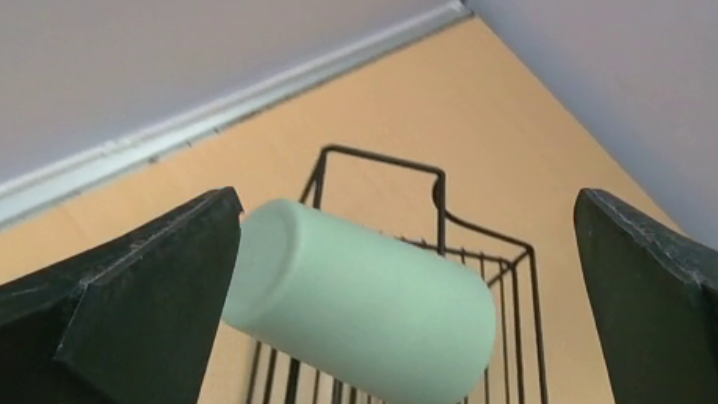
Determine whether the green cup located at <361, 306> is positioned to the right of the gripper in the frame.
nope
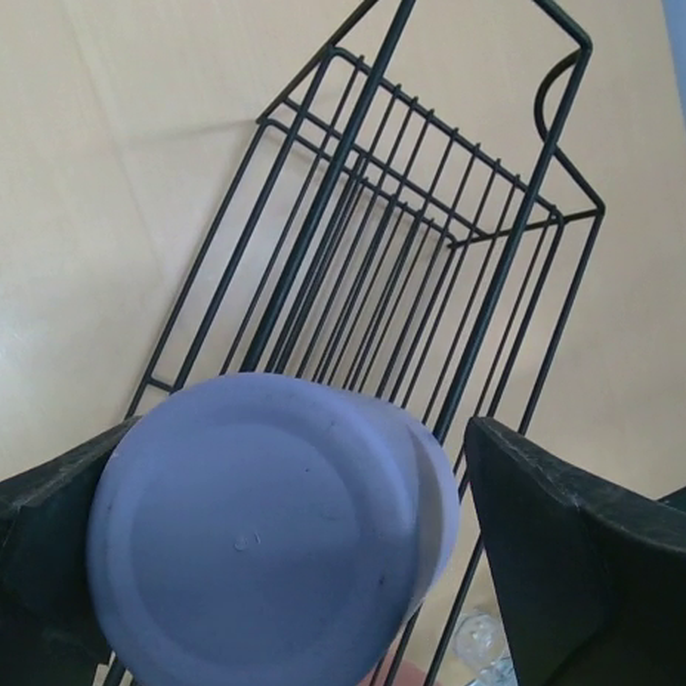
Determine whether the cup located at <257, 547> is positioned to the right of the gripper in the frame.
nope
